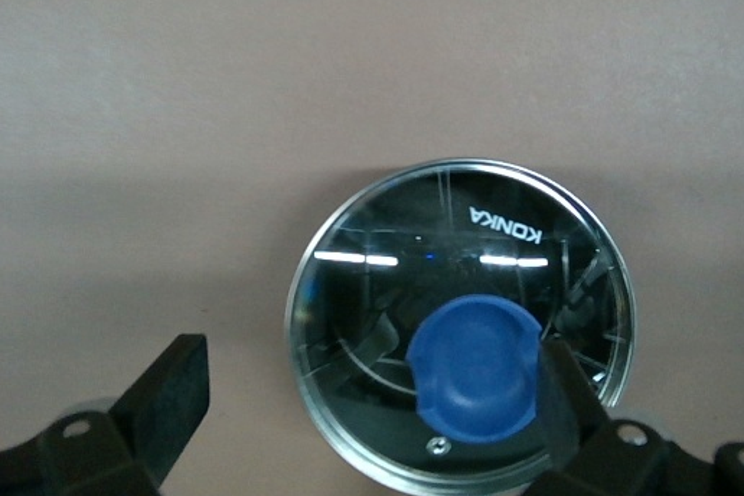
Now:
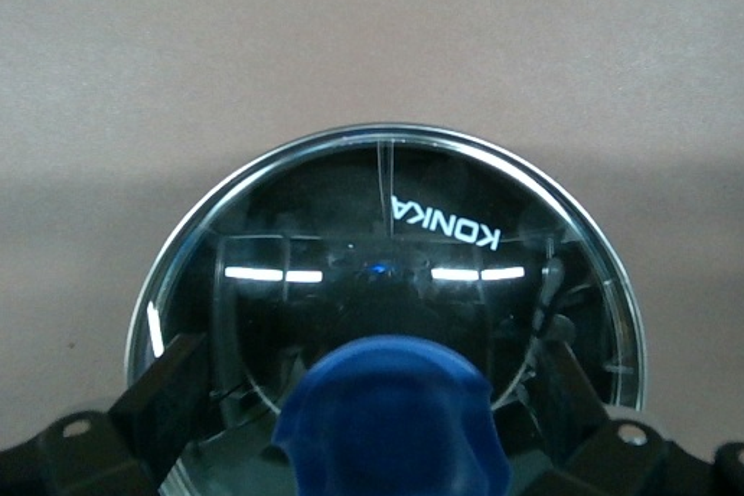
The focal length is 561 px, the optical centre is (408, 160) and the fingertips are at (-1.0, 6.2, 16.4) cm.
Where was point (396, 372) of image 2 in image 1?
[484, 317]
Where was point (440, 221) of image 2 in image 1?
[502, 224]
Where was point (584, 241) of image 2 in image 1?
[597, 239]
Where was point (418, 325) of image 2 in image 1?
[489, 290]
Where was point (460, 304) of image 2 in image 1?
[512, 281]
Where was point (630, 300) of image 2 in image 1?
[628, 285]
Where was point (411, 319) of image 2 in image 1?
[479, 290]
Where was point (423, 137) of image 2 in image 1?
[489, 167]
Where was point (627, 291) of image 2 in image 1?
[626, 278]
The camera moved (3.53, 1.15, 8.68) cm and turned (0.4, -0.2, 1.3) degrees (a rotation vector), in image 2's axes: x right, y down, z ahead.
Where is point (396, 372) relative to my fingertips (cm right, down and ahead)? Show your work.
Same point in image 1: (484, 317)
Lens distortion: small
Without the rotation = (484, 317) rotated by (-0.4, 0.2, -1.3) degrees = (490, 320)
Shift in x = 490 - 396 = 94 px
Pixels from centre = 490 - 408 = 82 px
Depth = (focal length * move right - pixels from centre * move ahead) / shift = (561 * 3.53 - 82 * 8.68) / 94 = (1980.33 - 711.76) / 94 = 1268.57 / 94 = 13.5 cm
Right of the camera = (x - centre x) * depth / focal length = (396 - 408) * 13.5 / 561 = -0.3 cm
Down from the camera = (y - centre y) * depth / focal length = (372 - 160) * 13.5 / 561 = 5.1 cm
From the fingertips = (right, down, depth) - fingertips = (-0.3, 5.1, 13.5) - (-1.0, 6.2, 16.4) = (0.7, -1.1, -2.9) cm
Between the fingers? maybe
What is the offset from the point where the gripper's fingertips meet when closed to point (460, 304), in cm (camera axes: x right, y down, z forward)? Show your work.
Same point in image 1: (512, 281)
Lens distortion: small
Without the rotation = (512, 281) rotated by (-0.4, 0.2, -1.3) degrees = (517, 283)
Shift in x = 517 - 460 = 57 px
Pixels from centre = 517 - 408 = 109 px
Depth = (focal length * move right - pixels from centre * move ahead) / shift = (561 * 3.53 - 109 * 8.68) / 57 = (1980.33 - 946.12) / 57 = 1034.21 / 57 = 18.1 cm
Right of the camera = (x - centre x) * depth / focal length = (460 - 408) * 18.1 / 561 = 1.7 cm
Down from the camera = (y - centre y) * depth / focal length = (304 - 160) * 18.1 / 561 = 4.6 cm
From the fingertips = (right, down, depth) - fingertips = (1.7, 4.6, 18.1) - (-1.0, 6.2, 16.4) = (2.7, -1.6, 1.7) cm
Between the fingers? no
